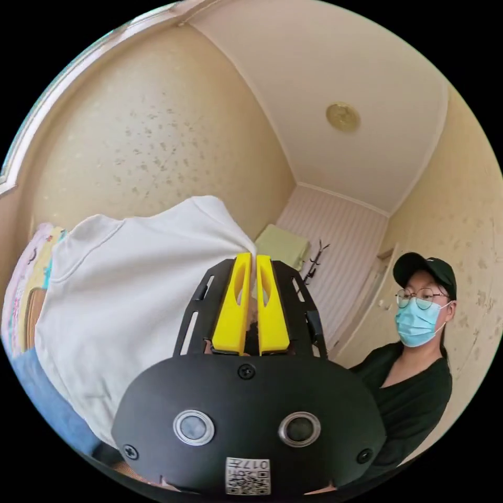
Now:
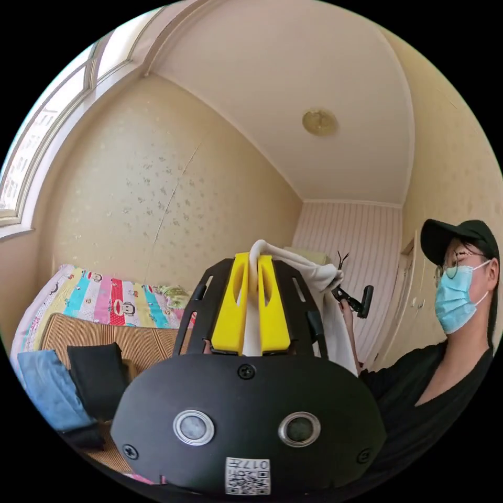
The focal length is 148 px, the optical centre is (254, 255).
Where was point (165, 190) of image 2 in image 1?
[166, 146]
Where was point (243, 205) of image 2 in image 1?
[241, 175]
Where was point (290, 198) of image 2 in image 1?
[285, 178]
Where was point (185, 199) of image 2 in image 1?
[184, 158]
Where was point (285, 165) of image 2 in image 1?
[290, 145]
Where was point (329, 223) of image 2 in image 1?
[317, 212]
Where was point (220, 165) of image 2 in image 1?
[227, 129]
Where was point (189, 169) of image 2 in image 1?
[195, 126]
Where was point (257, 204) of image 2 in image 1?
[254, 177]
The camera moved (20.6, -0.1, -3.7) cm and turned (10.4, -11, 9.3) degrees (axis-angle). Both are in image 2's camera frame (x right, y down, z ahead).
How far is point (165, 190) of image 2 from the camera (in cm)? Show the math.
Match in image 1: (166, 146)
Lens distortion: too large to triangulate
Estimated depth ≈ 136.2 cm
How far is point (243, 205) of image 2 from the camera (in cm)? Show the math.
Match in image 1: (241, 175)
Lens distortion: too large to triangulate
Estimated depth ≈ 208.1 cm
